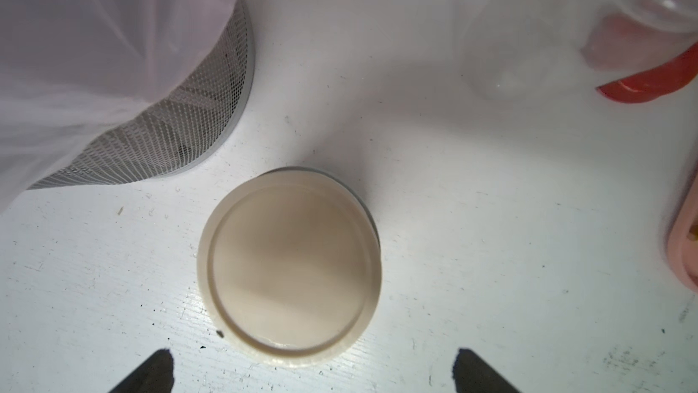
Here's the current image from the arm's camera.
Operator: how far ahead along the gripper direction is the beige lid
Roughly is fine.
Robot: 4 centimetres
Operator: Would you say the beige lid is left or right of the gripper?
Robot: Left
